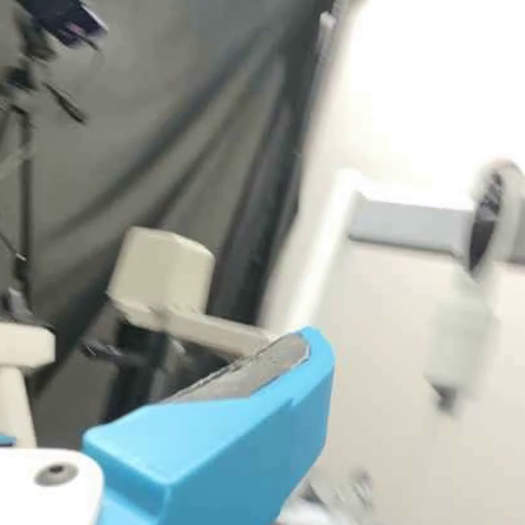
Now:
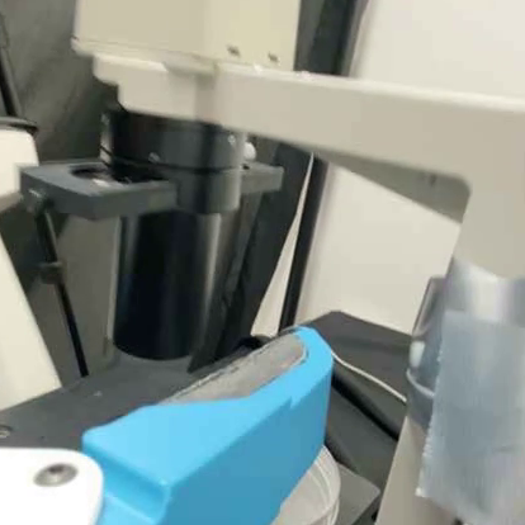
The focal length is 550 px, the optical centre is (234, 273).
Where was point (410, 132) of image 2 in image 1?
[233, 339]
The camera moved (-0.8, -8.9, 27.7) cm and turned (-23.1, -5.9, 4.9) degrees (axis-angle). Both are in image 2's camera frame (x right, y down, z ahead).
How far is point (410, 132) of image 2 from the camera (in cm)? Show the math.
Same point in image 1: (233, 339)
Lens distortion: small
Without the rotation = (233, 339) rotated by (23.1, 5.9, -4.9) degrees = (288, 110)
Disparity in x = 288 - 410 = -122 px
Pixels from centre = 288 - 234 = 54 px
Depth = (focal length * move right - pixels from centre * move ahead) / disparity = (550 * (-0.8) - 54 * 27.7) / (-122) = (-440 - 1495.8) / (-122) = -1935.8 / (-122) = 15.9 cm
